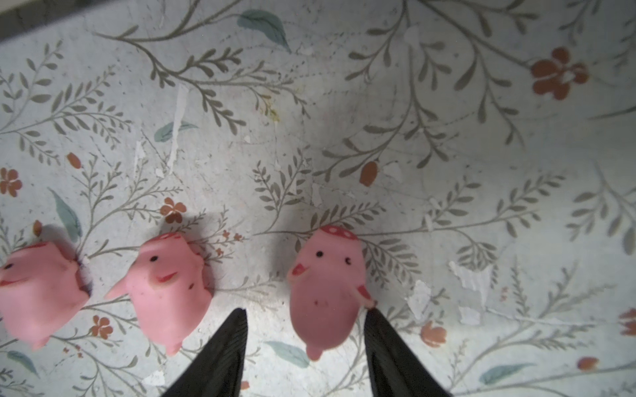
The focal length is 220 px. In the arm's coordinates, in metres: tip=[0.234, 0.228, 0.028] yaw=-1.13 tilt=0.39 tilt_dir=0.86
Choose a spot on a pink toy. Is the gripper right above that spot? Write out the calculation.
Pink toy: pixel (328, 275)
Going straight down, the gripper lands at: (304, 320)
Error right in the image ~ 0.010 m
Error up in the image ~ 0.022 m
Image right, in the arm's axes = (cos(yaw), sin(yaw)) = (cos(-1.13), sin(-1.13)) = (0.427, -0.904)
Image up, in the arm's axes = (-sin(yaw), cos(yaw)) = (0.904, 0.427)
Move = error right * image right + error up * image up = 0.010 * (0.427, -0.904) + 0.022 * (0.904, 0.427) = (0.024, 0.000) m
Goal = tip + move = (0.234, 0.228) + (0.024, 0.000) = (0.258, 0.228) m
Distance to move = sqrt(0.024**2 + 0.000**2) = 0.024 m
Lined up (within 0.02 m)? 0.024 >= 0.02, so no
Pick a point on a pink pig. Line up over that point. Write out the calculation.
Pink pig: pixel (43, 298)
Going straight down, the gripper lands at: (304, 320)
Error right in the image ~ -0.134 m
Error up in the image ~ -0.002 m
Image right, in the arm's axes = (cos(yaw), sin(yaw)) = (cos(-1.13), sin(-1.13)) = (0.427, -0.904)
Image up, in the arm's axes = (-sin(yaw), cos(yaw)) = (0.904, 0.427)
Move = error right * image right + error up * image up = -0.134 * (0.427, -0.904) + (-0.002) * (0.904, 0.427) = (-0.059, 0.120) m
Goal = tip + move = (0.234, 0.228) + (-0.059, 0.120) = (0.175, 0.348) m
Distance to move = sqrt((-0.059)**2 + 0.120**2) = 0.134 m
Lined up already (within 0.02 m)? 0.134 >= 0.02, so no
